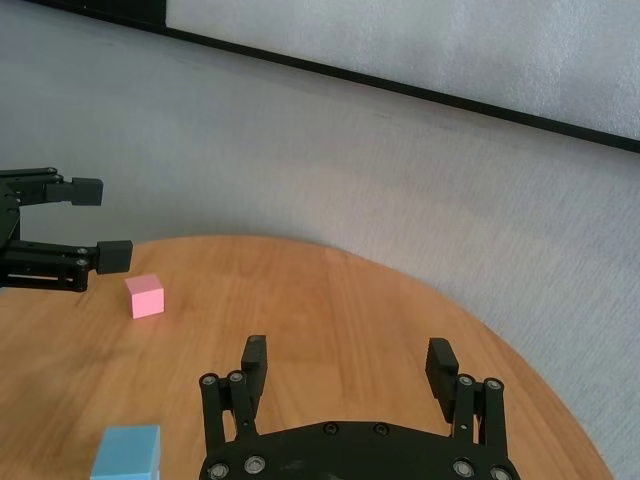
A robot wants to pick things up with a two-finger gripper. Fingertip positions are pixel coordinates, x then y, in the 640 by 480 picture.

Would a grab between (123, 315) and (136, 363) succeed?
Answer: No

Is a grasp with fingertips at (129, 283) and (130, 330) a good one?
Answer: Yes

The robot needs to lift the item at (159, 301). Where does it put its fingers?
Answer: [[116, 308], [169, 296]]

